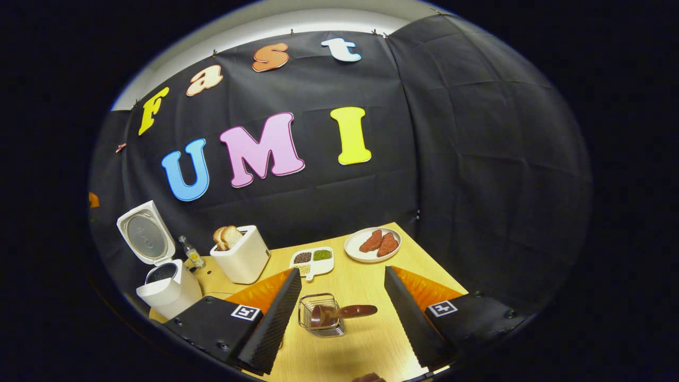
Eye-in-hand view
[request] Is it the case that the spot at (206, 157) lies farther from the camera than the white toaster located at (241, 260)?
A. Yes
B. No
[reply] A
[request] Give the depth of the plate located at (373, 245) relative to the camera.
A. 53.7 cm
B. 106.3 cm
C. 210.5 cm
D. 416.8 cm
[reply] A
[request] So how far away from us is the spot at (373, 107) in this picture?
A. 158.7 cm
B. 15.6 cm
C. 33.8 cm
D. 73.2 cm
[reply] D
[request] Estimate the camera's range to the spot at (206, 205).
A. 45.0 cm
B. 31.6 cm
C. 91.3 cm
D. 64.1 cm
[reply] D
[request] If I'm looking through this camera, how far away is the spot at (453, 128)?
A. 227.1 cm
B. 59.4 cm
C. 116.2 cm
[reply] B
